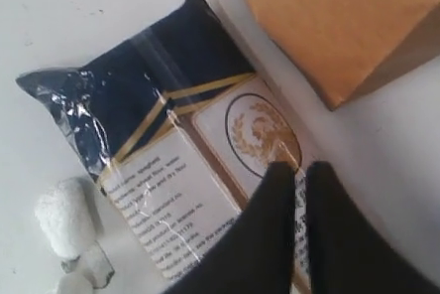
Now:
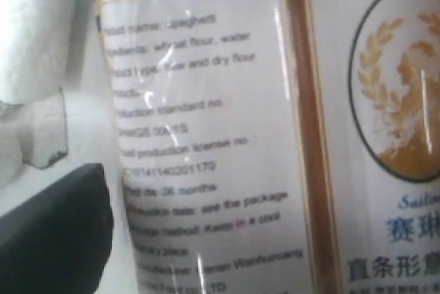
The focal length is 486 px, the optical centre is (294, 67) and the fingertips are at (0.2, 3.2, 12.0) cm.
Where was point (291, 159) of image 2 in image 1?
[226, 200]
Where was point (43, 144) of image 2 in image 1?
[99, 274]
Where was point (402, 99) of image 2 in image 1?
[262, 146]
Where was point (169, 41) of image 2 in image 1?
[143, 179]
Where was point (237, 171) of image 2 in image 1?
[204, 220]
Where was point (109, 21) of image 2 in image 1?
[109, 187]
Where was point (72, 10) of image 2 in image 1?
[84, 195]
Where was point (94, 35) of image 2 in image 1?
[102, 200]
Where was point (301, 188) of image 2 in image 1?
[238, 210]
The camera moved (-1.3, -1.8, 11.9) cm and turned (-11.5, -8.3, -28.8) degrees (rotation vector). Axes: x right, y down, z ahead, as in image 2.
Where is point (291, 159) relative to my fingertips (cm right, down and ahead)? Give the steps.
Match in image 1: (226, 200)
Lens distortion: small
With the camera's turn undone = (226, 200) rotated by (11.5, 8.3, 28.8) degrees = (265, 72)
Parallax in y = 72 - 159 = -87 px
Pixels from centre = 72 - 67 = 5 px
Depth = (focal length * move down - pixels from centre * move ahead) / parallax = (486 * (-1.8) - 5 * 11.9) / (-87) = (-874.8 - 59.5) / (-87) = -934.3 / (-87) = 10.7 cm
Right of the camera = (x - centre x) * depth / focal length = (291 - 294) * 10.7 / 486 = -0.1 cm
Down from the camera = (y - centre y) * depth / focal length = (159 - 67) * 10.7 / 486 = 2.0 cm
From the fingertips = (right, down, depth) - fingertips = (-0.1, 2.0, 10.7) - (0.2, 3.2, 12.0) = (-0.3, -1.2, -1.3) cm
Would closing now pinch that exact spot? maybe
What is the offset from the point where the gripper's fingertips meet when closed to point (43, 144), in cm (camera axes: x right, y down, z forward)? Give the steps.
Match in image 1: (99, 274)
Lens distortion: small
With the camera's turn undone = (99, 274) rotated by (11.5, 8.3, 28.8) degrees = (136, 73)
Parallax in x = 136 - 43 = 93 px
Pixels from centre = 136 - 294 = -158 px
Depth = (focal length * move right - pixels from centre * move ahead) / parallax = (486 * (-1.3) - (-158) * 11.9) / 93 = (-631.8 - (-1880.2)) / 93 = 1248.4 / 93 = 13.4 cm
Right of the camera = (x - centre x) * depth / focal length = (43 - 294) * 13.4 / 486 = -6.9 cm
Down from the camera = (y - centre y) * depth / focal length = (144 - 67) * 13.4 / 486 = 2.1 cm
From the fingertips = (right, down, depth) - fingertips = (-6.9, 2.1, 13.4) - (0.2, 3.2, 12.0) = (-7.1, -1.1, 1.4) cm
Would closing now pinch that exact spot? no
